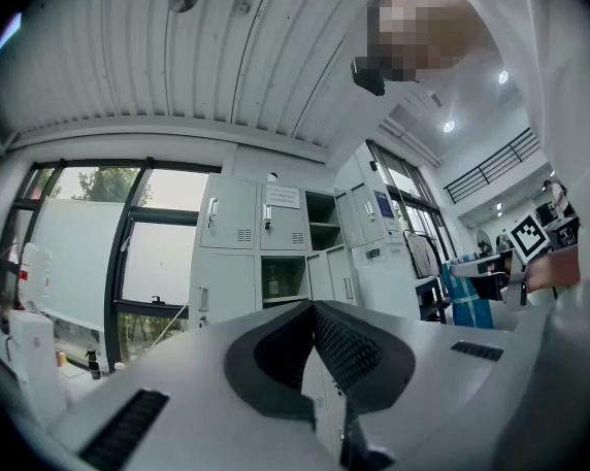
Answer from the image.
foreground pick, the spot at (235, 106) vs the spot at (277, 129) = the spot at (235, 106)
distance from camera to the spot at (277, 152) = 1.74 m
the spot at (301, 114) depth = 1.47 m
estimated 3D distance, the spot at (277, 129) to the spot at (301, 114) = 0.34 m
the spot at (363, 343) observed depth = 0.06 m
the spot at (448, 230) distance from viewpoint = 3.95 m
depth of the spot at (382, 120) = 1.25 m
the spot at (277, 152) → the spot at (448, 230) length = 5.99 m
